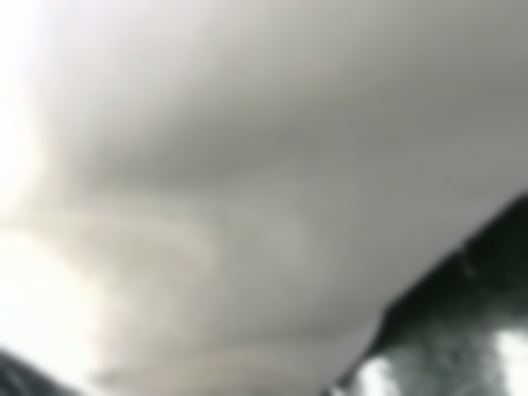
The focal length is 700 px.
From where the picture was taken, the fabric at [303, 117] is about 102mm away.
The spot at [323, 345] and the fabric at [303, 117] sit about 44mm from each other.
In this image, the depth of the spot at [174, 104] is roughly 109mm.
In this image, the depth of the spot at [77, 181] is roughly 128mm.
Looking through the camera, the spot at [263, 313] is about 118mm away.
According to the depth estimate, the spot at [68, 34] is 113mm from the camera.
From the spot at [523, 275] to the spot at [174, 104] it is 60mm.
